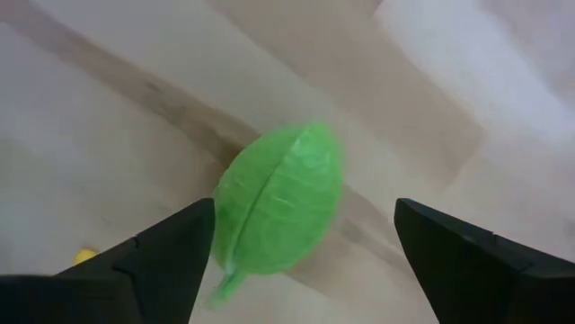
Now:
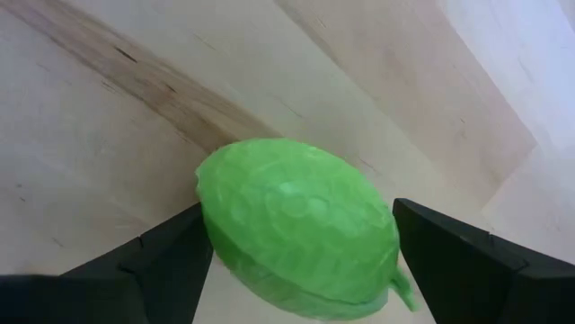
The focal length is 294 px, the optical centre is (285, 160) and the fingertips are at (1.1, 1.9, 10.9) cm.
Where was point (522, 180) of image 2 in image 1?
[478, 165]
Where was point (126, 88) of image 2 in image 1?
[153, 110]
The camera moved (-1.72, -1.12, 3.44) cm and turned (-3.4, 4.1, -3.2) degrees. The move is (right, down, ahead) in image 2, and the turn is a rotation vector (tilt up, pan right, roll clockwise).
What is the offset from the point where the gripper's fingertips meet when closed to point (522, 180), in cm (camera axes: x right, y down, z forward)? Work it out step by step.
In image 1: (478, 165)
Lens distortion: small
Without the rotation = (478, 165) rotated by (3.4, -4.1, 3.2) degrees = (449, 157)
Parallax in x = 449 - 522 = -73 px
Pixels from centre = 449 - 285 = 164 px
Depth = (focal length × move right - pixels from centre × move ahead) / parallax = (294 × (-1.72) - 164 × 3.44) / (-73) = (-505.68 - 564.16) / (-73) = -1069.84 / (-73) = 14.7 cm
Right of the camera = (x - centre x) × depth / focal length = (522 - 285) × 14.7 / 294 = 11.8 cm
Down from the camera = (y - centre y) × depth / focal length = (180 - 160) × 14.7 / 294 = 1.0 cm
Offset = (right, down, depth) - fingertips = (11.8, 1.0, 14.7) - (1.1, 1.9, 10.9) = (10.7, -0.9, 3.8) cm
Is that point where the fingertips would close? no
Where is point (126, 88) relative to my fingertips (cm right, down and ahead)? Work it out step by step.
In image 1: (153, 110)
Lens distortion: small
Without the rotation = (153, 110) rotated by (3.4, -4.1, 3.2) degrees = (129, 81)
Parallax in y = 81 - 88 = -7 px, too small to triangulate
Depth by eye ≈ 9.3 cm
Right of the camera = (x - centre x) × depth / focal length = (126 - 285) × 9.3 / 294 = -5.0 cm
Down from the camera = (y - centre y) × depth / focal length = (88 - 160) × 9.3 / 294 = -2.3 cm
Offset = (right, down, depth) - fingertips = (-5.0, -2.3, 9.3) - (1.1, 1.9, 10.9) = (-6.1, -4.2, -1.6) cm
Is that point where the fingertips would close? no
